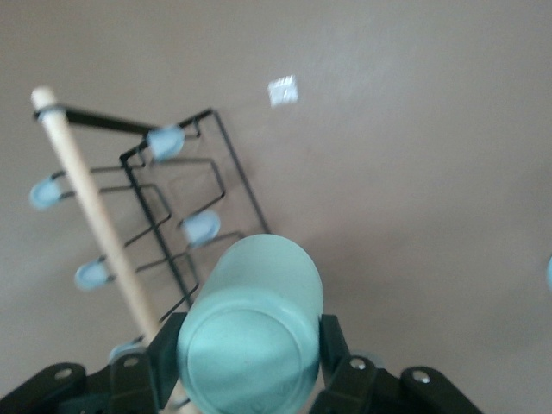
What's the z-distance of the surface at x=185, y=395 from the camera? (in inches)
about 8.2 in
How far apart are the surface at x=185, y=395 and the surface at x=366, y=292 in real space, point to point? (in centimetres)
about 23.7 cm
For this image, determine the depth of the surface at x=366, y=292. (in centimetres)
about 38.1 cm
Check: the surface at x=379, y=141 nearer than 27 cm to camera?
no
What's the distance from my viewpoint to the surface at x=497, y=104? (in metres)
about 0.332 m
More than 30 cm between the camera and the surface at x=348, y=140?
yes
